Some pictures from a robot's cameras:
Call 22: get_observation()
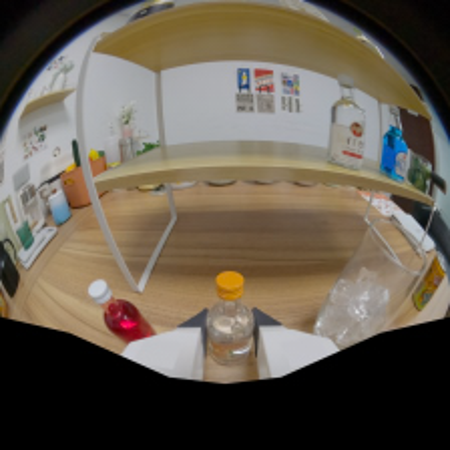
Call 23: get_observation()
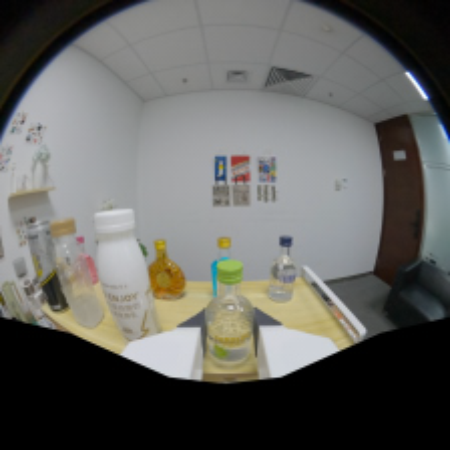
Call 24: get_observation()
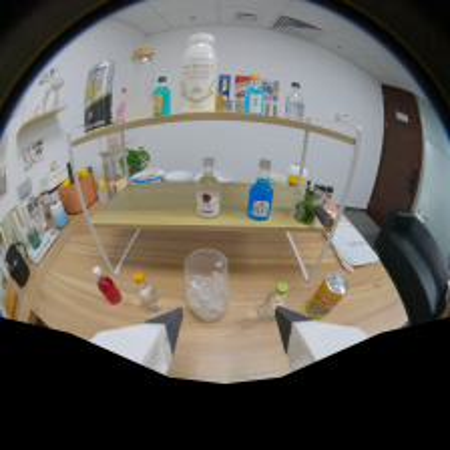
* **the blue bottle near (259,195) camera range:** 268 millimeters
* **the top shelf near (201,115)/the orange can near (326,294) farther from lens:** the orange can
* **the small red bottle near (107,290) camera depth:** 272 millimeters
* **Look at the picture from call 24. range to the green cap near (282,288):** 249 millimeters
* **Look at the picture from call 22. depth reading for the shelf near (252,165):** 114 millimeters
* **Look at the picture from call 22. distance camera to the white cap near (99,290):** 97 millimeters
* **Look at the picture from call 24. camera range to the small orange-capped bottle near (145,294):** 270 millimeters
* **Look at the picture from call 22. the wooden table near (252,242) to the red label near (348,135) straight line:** 228 millimeters
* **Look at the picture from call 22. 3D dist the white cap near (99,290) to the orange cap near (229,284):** 95 millimeters
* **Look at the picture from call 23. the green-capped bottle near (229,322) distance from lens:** 103 millimeters
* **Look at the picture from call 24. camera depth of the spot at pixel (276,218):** 304 millimeters
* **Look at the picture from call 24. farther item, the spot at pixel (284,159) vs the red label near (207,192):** the spot at pixel (284,159)
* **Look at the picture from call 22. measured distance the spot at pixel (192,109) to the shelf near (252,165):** 1899 millimeters
